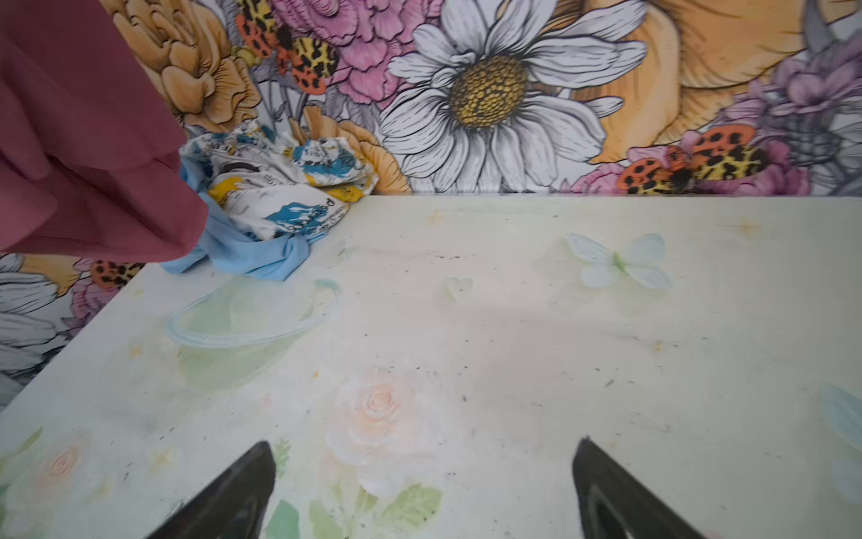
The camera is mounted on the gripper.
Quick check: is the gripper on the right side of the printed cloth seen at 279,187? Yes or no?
yes

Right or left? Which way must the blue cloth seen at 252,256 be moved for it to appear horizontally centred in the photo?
right

